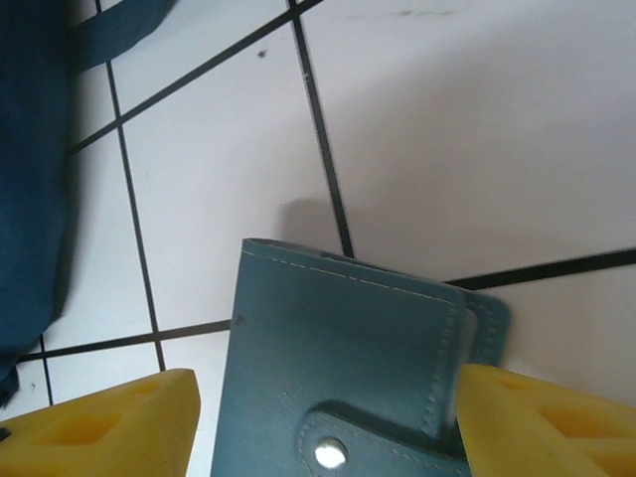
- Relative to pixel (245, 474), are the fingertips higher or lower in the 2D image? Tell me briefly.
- The fingertips are higher in the 2D image.
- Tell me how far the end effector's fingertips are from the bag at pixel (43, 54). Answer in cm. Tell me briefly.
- 19.3 cm in a straight line.
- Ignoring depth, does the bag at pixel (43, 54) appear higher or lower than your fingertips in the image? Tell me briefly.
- The bag at pixel (43, 54) is higher in the image.
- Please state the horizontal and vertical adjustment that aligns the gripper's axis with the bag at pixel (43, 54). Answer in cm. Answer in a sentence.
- It's 12.7 cm to the left and 7.0 cm up in the gripper's frame.
